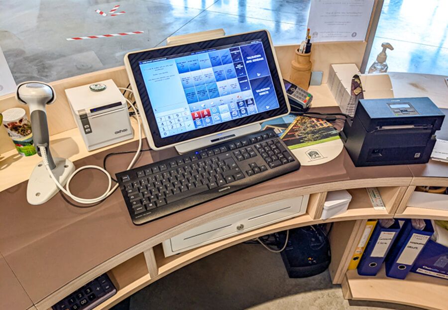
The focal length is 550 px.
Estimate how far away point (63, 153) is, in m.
1.363
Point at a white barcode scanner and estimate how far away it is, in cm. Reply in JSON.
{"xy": [42, 143], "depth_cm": 121.6}
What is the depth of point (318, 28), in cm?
159.2
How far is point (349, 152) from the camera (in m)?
1.357
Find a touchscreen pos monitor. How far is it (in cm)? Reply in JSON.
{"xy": [206, 89], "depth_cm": 133.2}
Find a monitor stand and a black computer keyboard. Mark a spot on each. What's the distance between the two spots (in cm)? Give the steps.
Monitor stand: at (217, 138), depth ≈ 136.3 cm
Black computer keyboard: at (204, 175), depth ≈ 127.1 cm
Gap across the image ≈ 9.4 cm
Depth gap = 136.3 - 127.1 = 9.2 cm
Total distance = sqrt(gap across the image^2 + depth gap^2) = sqrt(9.4^2 + 9.2^2) = 13.2 cm
